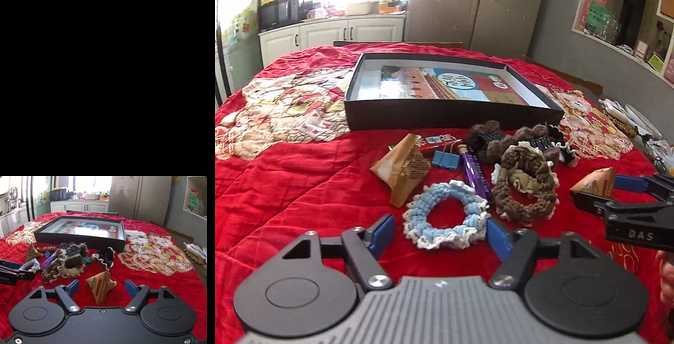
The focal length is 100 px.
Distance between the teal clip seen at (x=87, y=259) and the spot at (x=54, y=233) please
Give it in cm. 14.4
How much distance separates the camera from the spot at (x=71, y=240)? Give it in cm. 28.0
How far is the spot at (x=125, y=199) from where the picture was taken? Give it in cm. 118.6
